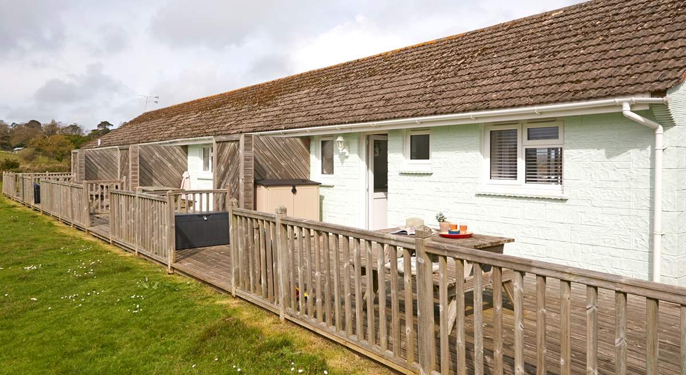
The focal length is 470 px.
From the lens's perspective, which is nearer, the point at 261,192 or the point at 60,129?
the point at 261,192

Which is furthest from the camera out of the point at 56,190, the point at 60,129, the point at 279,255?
the point at 60,129

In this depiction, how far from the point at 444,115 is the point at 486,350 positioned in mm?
4703

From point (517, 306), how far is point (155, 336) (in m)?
3.72

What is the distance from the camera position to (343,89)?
39.5ft

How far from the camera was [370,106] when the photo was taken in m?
10.0

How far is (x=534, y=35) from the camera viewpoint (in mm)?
9008

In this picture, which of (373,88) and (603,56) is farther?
(373,88)

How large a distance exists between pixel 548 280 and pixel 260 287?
171 inches

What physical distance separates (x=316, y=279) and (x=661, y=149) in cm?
470

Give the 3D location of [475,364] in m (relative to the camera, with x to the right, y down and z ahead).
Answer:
(0.92, 1.22, 3.25)

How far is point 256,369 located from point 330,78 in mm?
10725

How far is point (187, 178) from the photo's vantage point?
14672mm

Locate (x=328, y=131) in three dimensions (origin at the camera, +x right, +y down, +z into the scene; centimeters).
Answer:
(-31, -125, 1048)

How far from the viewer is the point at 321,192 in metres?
11.5

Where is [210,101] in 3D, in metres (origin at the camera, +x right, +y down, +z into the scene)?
(-5.82, -3.78, 20.61)

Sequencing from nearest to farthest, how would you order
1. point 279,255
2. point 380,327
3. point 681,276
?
1. point 380,327
2. point 279,255
3. point 681,276

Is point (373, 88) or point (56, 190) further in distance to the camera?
point (56, 190)

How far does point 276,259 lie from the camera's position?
5.26 meters

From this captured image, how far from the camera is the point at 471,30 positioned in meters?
11.1

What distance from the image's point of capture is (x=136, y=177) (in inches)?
597

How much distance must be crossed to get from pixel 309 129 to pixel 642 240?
6.86m

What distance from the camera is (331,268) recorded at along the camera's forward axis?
7750 mm
